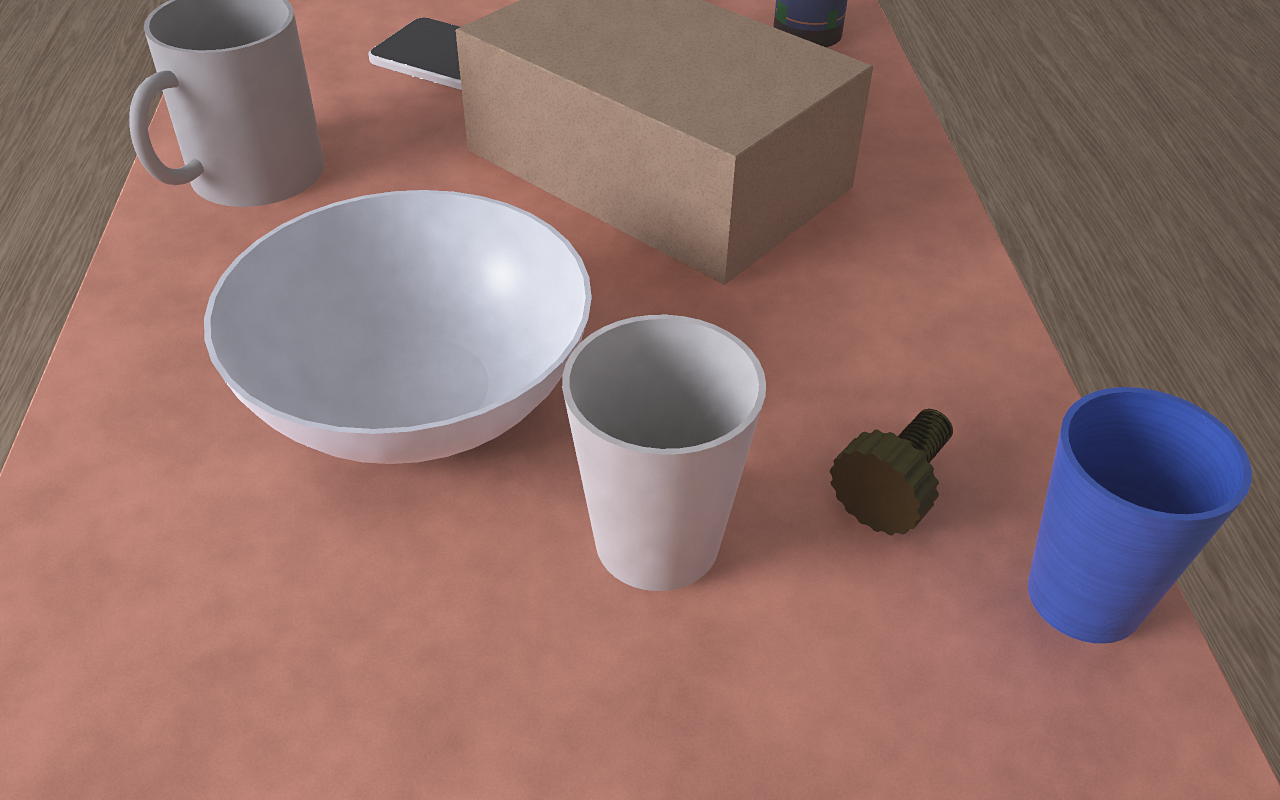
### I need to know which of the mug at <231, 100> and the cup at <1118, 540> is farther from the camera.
The mug

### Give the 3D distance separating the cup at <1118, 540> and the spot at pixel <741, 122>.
12.4 in

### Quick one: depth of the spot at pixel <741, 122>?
25.3 in

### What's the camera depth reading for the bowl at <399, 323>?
25.2 in

